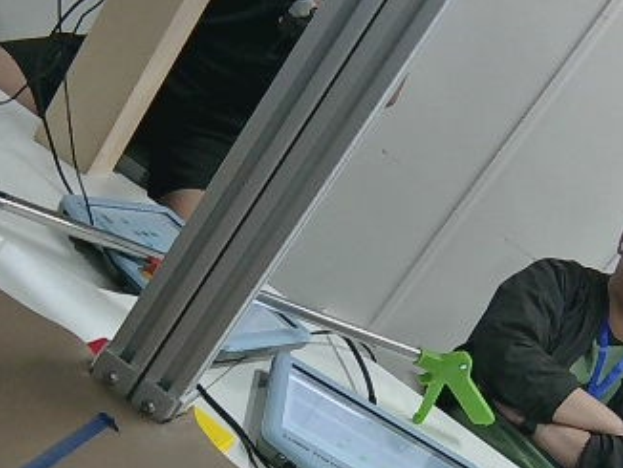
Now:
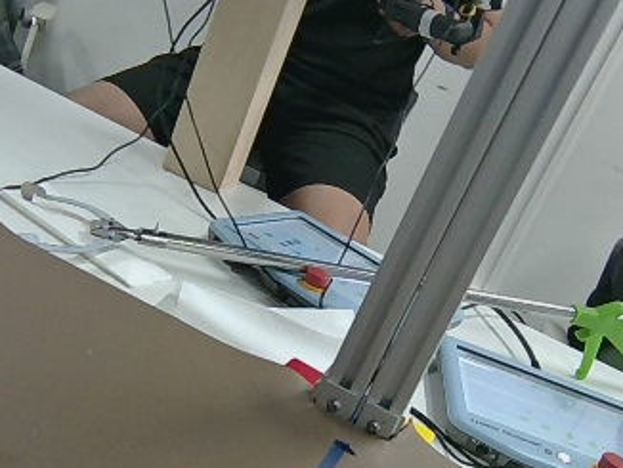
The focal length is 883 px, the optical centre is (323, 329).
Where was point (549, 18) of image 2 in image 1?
[372, 13]
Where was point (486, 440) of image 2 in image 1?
[294, 458]
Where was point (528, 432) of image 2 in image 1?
[340, 458]
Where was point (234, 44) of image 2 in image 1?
[124, 29]
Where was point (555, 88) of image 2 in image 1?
[368, 85]
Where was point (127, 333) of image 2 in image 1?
out of view
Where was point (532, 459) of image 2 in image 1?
out of view
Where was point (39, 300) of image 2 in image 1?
out of view
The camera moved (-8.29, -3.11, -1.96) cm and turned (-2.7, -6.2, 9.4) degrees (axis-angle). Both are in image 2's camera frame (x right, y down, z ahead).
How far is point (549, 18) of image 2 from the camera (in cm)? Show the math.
Same point in image 1: (372, 13)
Lens distortion: small
Without the rotation = (372, 13) rotated by (2.7, 6.2, -9.4) degrees = (413, -50)
Parallax in x = 413 - 549 = -136 px
Pixels from centre = 413 - 323 = 90 px
Depth = (focal length * move right - pixels from centre * move ahead) / parallax = (883 * (-8.29) - 90 * (-1.96)) / (-136) = (-7320.07 - (-176.4)) / (-136) = -7143.67 / (-136) = 52.5 cm
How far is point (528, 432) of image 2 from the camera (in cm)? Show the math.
Same point in image 1: (340, 458)
Lens distortion: small
Without the rotation = (340, 458) rotated by (2.7, 6.2, -9.4) degrees = (453, 405)
Parallax in x = 453 - 528 = -75 px
Pixels from centre = 453 - 323 = 130 px
Depth = (focal length * move right - pixels from centre * move ahead) / parallax = (883 * (-8.29) - 130 * (-1.96)) / (-75) = (-7320.07 - (-254.8)) / (-75) = -7065.27 / (-75) = 94.2 cm
